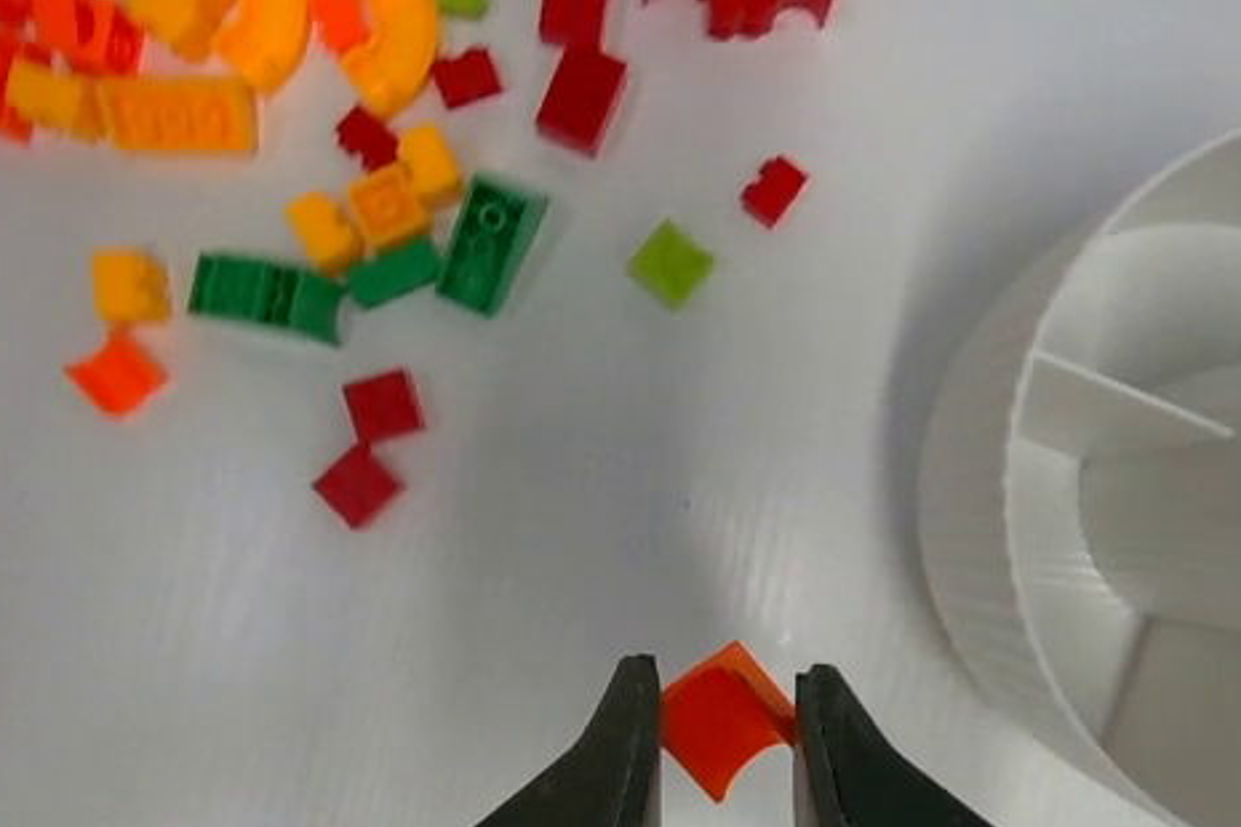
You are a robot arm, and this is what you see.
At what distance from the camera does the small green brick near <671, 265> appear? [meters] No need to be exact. 0.27 m from the camera.
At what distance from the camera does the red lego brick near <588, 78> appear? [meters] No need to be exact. 0.26 m from the camera.
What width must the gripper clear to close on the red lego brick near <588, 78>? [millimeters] My estimate is 17 mm.
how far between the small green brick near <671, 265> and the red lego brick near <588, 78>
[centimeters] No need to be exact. Close to 5 cm.
